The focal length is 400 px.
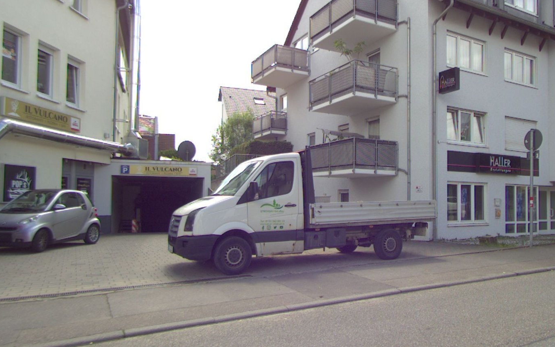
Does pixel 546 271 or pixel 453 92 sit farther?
pixel 453 92

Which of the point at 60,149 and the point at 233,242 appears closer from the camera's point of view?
the point at 233,242

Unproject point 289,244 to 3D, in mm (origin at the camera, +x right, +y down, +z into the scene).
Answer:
(244, 1334, 7843)

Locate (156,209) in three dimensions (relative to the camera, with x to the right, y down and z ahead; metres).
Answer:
(-12.46, 3.63, 42.20)

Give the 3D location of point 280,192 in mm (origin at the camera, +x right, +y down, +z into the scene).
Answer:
(78, 357, 7917)

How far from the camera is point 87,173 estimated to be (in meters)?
16.0

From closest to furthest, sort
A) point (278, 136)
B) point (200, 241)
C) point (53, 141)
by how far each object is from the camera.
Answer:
1. point (200, 241)
2. point (53, 141)
3. point (278, 136)

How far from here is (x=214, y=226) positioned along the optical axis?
23.9ft

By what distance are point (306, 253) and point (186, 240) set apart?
3361mm

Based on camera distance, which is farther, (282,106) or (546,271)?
(282,106)

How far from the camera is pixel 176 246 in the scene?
7.51 metres

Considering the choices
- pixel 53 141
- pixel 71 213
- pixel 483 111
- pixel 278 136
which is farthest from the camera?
pixel 278 136

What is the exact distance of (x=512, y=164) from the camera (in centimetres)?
1523

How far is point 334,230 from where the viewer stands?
830cm

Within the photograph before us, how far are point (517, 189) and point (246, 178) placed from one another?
1507 centimetres

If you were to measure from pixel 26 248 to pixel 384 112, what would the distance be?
1217cm

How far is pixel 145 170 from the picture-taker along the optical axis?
16.6 m

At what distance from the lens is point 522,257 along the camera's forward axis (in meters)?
8.65

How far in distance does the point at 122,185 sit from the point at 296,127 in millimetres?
11317

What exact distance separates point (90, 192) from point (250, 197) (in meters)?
10.8

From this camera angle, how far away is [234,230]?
7.84 m

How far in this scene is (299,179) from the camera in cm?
817

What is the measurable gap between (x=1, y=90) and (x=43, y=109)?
4.40 feet
